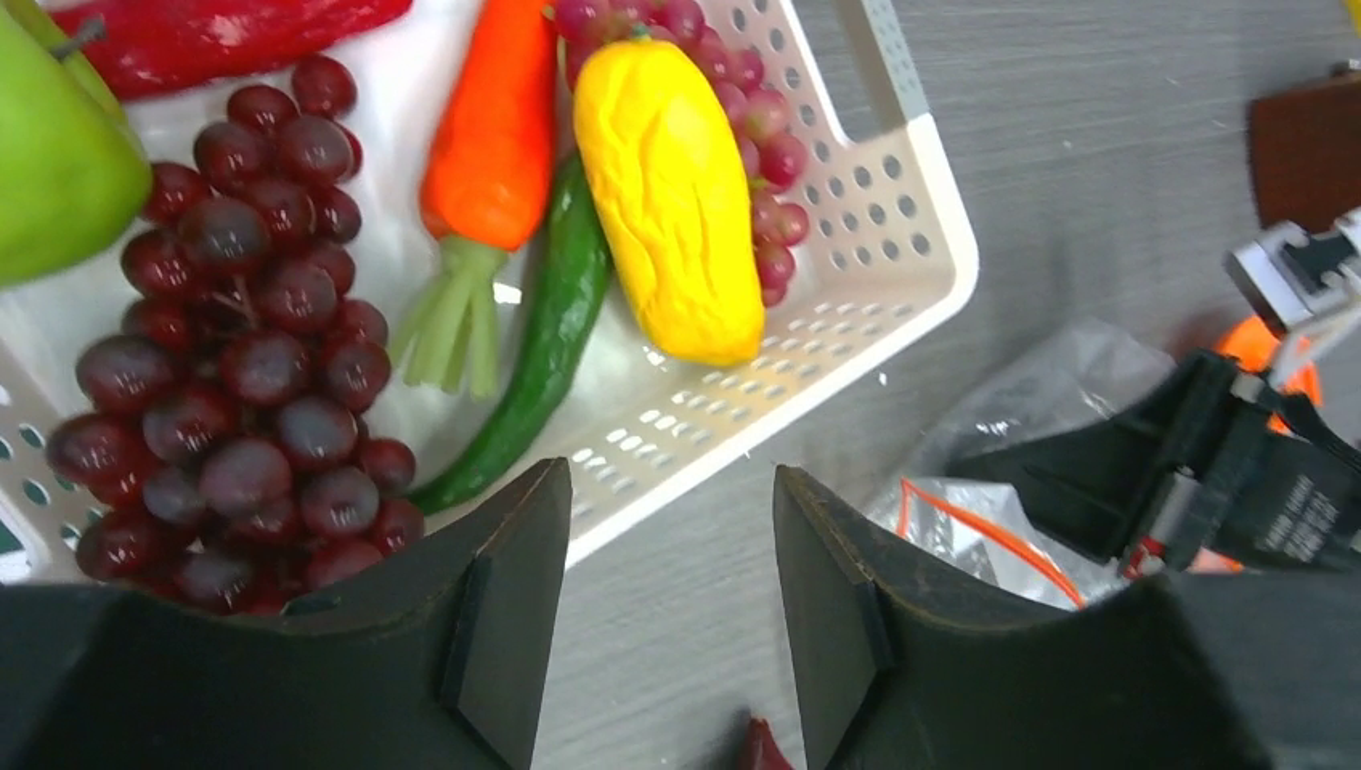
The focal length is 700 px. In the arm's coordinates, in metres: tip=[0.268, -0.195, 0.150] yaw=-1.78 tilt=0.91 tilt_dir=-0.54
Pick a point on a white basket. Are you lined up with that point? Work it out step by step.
White basket: pixel (658, 417)
Going straight down, the gripper lands at: (552, 427)
Error right in the image ≈ 0.039 m
Error up in the image ≈ 0.003 m
Image right, in the arm's axes = (cos(yaw), sin(yaw)) = (cos(-1.78), sin(-1.78)) = (-0.208, -0.978)
Image up, in the arm's axes = (-sin(yaw), cos(yaw)) = (0.978, -0.208)
Move = error right × image right + error up × image up = 0.039 × (-0.208, -0.978) + 0.003 × (0.978, -0.208) = (-0.005, -0.039) m
New position = tip + move = (0.268, -0.195) + (-0.005, -0.039) = (0.263, -0.234) m
Length of the move = √((-0.005)² + (-0.039)²) = 0.039 m
Lined up (within 0.02 m)? 0.039 ≥ 0.02, so no
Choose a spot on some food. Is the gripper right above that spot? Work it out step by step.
Food: pixel (488, 169)
Going straight down, the gripper lands at: (552, 427)
Error right in the image ≈ -0.024 m
Error up in the image ≈ 0.086 m
Image right, in the arm's axes = (cos(yaw), sin(yaw)) = (cos(-1.78), sin(-1.78)) = (-0.208, -0.978)
Image up, in the arm's axes = (-sin(yaw), cos(yaw)) = (0.978, -0.208)
Move = error right × image right + error up × image up = -0.024 × (-0.208, -0.978) + 0.086 × (0.978, -0.208) = (0.089, 0.006) m
New position = tip + move = (0.268, -0.195) + (0.089, 0.006) = (0.357, -0.189) m
Length of the move = √(0.089² + 0.006²) = 0.089 m
Lined up (within 0.02 m)? 0.089 ≥ 0.02, so no
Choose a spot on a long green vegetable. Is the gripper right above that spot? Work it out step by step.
Long green vegetable: pixel (573, 273)
Going straight down, the gripper lands at: (552, 427)
Error right in the image ≈ 0.006 m
Error up in the image ≈ 0.055 m
Image right, in the arm's axes = (cos(yaw), sin(yaw)) = (cos(-1.78), sin(-1.78)) = (-0.208, -0.978)
Image up, in the arm's axes = (-sin(yaw), cos(yaw)) = (0.978, -0.208)
Move = error right × image right + error up × image up = 0.006 × (-0.208, -0.978) + 0.055 × (0.978, -0.208) = (0.053, -0.017) m
New position = tip + move = (0.268, -0.195) + (0.053, -0.017) = (0.321, -0.212) m
Length of the move = √(0.053² + (-0.017)²) = 0.056 m
Lined up (within 0.02 m)? 0.056 ≥ 0.02, so no
